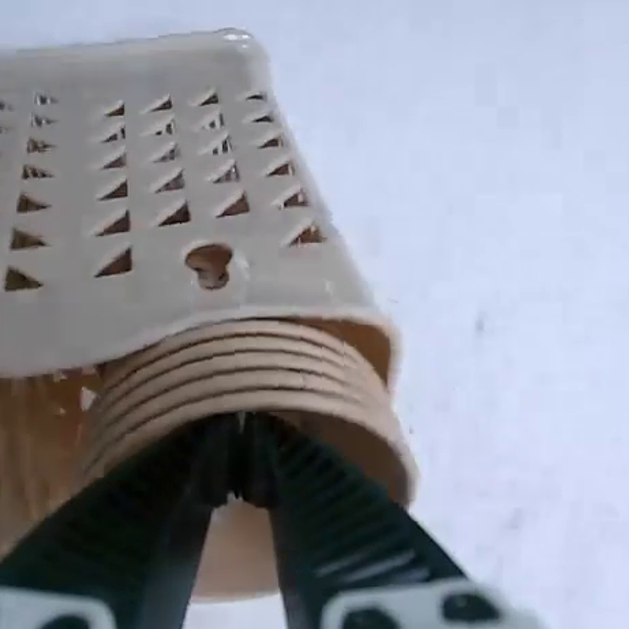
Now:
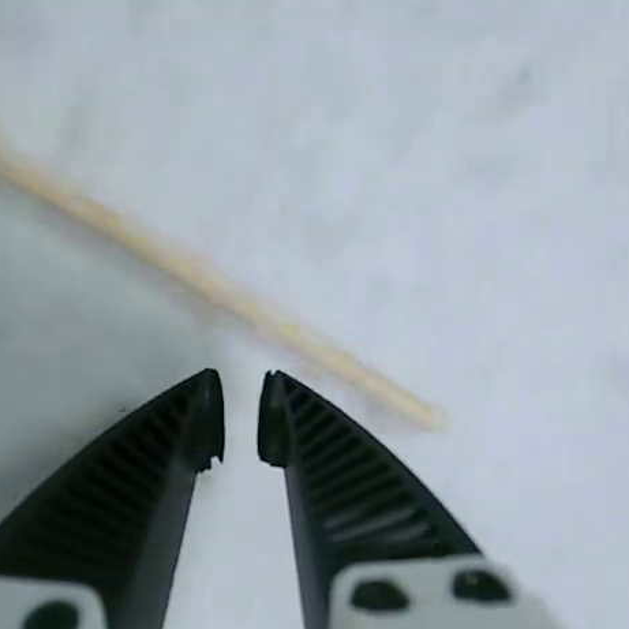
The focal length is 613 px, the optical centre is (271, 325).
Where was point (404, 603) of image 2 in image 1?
on the gripper
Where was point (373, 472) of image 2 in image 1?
on the gripper
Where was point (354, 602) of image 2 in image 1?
on the gripper
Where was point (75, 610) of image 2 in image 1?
on the gripper
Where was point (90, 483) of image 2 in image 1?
on the gripper
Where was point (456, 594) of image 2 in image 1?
on the gripper
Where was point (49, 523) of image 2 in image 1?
on the gripper
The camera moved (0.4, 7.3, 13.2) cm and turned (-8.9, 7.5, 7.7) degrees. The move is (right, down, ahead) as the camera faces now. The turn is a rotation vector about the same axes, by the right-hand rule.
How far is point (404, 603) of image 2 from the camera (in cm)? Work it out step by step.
In image 1: it moves with the camera, so can't triangulate
Depth ≈ 7.8 cm
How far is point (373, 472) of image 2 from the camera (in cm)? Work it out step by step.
In image 1: it moves with the camera, so can't triangulate
Depth ≈ 10.2 cm
